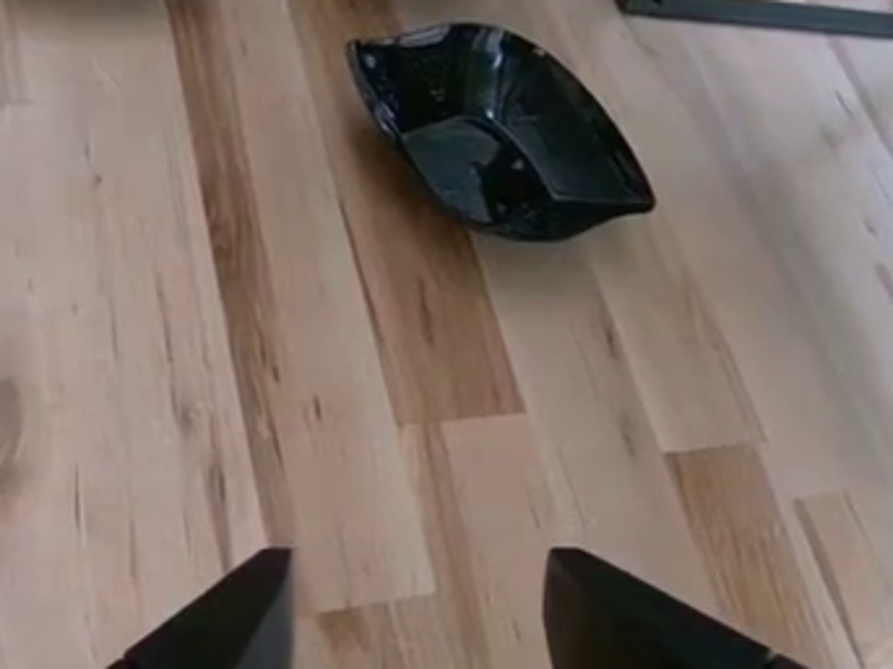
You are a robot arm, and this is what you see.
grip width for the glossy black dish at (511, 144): 85 mm
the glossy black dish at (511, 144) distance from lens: 281 mm
